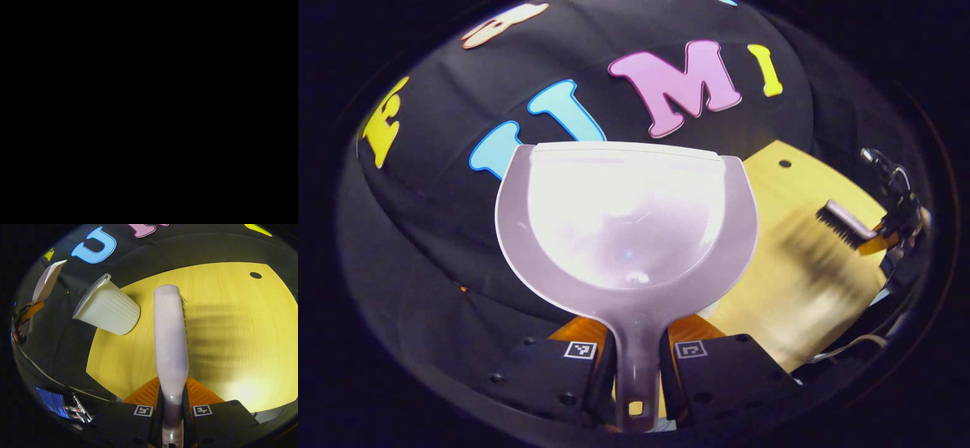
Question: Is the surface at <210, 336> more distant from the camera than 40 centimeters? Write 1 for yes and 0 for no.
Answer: 0

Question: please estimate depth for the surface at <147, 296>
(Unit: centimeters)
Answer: 40.3 centimeters

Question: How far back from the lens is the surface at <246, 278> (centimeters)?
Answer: 18.0 centimeters

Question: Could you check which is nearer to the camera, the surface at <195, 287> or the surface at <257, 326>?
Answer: the surface at <257, 326>

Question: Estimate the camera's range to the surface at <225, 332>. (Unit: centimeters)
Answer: 20.5 centimeters

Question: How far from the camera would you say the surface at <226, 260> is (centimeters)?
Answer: 22.9 centimeters

